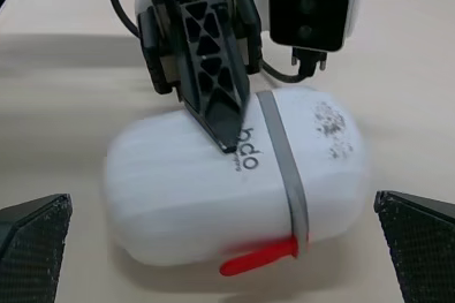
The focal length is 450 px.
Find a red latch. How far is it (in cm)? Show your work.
Pixel: (256, 259)
Edges: (221, 268), (296, 246)
Size in the image = √((296 - 221)² + (268 - 246)²) = 78 px
Actual size ≈ 2.9 cm
Depth = focal length × actual size / size in the image = 450 × 2.9 / 78 = 16.7 cm
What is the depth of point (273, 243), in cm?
16.8
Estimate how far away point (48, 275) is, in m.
0.088
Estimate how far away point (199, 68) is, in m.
0.187
